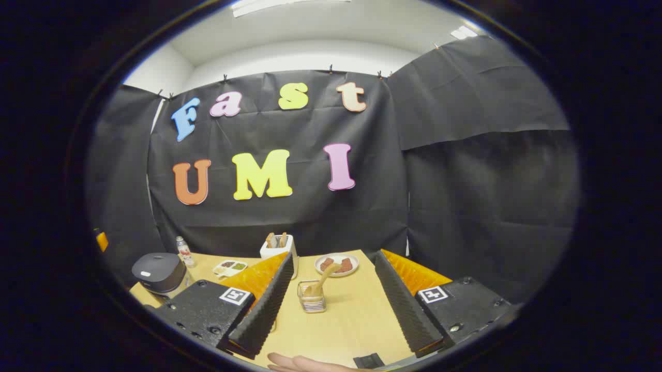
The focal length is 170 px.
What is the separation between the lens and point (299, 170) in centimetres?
93.8

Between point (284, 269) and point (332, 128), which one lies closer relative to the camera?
point (284, 269)

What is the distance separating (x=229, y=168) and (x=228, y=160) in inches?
2.28

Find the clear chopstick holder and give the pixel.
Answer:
[311, 296]

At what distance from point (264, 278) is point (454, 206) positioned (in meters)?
0.870

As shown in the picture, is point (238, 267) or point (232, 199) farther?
point (232, 199)

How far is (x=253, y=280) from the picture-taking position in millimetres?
88

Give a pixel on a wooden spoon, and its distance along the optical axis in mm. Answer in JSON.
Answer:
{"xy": [324, 276], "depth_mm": 404}

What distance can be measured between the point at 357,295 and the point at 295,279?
0.276m

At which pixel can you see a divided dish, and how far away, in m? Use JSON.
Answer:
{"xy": [230, 267], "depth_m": 0.627}

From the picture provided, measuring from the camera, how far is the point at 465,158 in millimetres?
564

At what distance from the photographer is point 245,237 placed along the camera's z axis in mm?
863

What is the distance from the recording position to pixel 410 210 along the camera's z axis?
0.985m

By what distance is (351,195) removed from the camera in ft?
3.283

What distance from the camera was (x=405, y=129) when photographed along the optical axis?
0.910 meters

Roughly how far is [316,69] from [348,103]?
42.1 centimetres

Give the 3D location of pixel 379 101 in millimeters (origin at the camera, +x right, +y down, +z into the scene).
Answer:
(344, -694, 965)

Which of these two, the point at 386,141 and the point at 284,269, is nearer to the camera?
the point at 284,269

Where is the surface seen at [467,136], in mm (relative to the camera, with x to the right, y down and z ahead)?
(615, -271, 518)

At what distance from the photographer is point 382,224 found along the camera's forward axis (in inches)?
40.36
